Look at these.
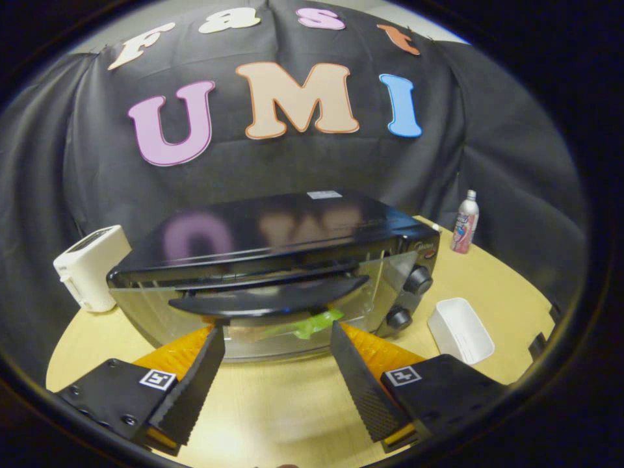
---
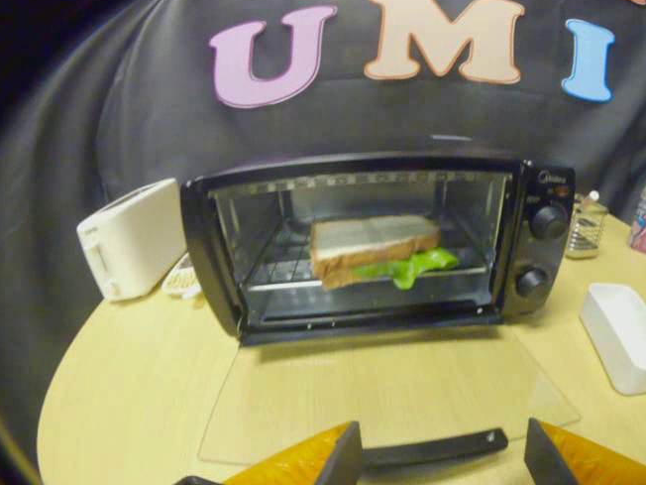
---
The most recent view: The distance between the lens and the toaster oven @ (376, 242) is 275 mm.
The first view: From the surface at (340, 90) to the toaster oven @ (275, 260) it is 675 mm.
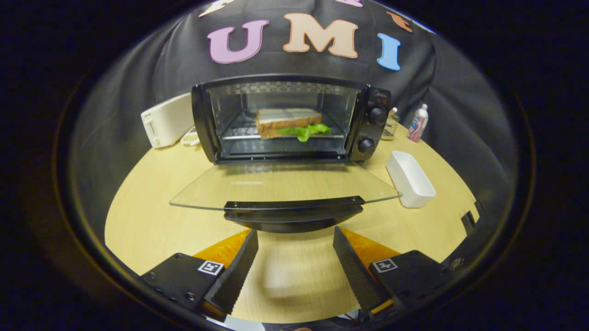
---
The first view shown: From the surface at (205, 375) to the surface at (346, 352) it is 82 mm.
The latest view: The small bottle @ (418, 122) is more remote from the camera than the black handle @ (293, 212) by 304 mm.
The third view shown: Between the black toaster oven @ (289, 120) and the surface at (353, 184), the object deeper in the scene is the surface at (353, 184).
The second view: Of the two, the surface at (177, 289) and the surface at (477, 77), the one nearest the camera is the surface at (177, 289).
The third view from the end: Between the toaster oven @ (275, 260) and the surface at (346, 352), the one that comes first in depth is the surface at (346, 352).
